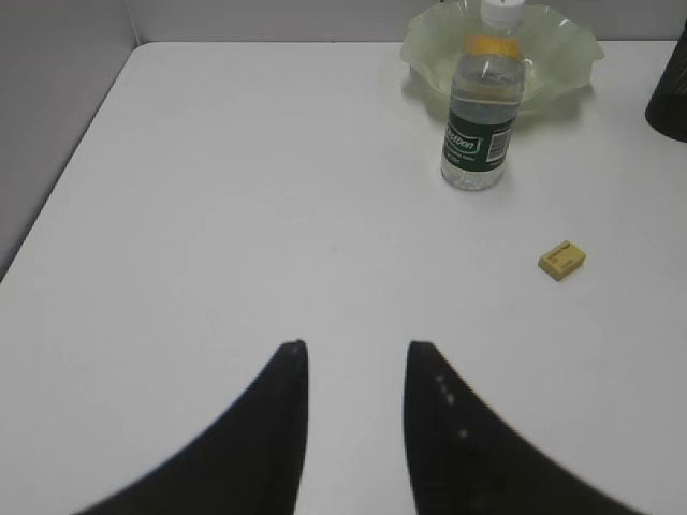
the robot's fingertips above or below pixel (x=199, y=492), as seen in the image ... above
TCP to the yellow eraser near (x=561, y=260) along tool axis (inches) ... 11.6
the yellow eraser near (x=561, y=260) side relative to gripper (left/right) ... right
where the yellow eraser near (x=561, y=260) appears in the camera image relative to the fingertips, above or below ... above
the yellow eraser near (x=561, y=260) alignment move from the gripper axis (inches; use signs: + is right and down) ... [6.8, 3.8]
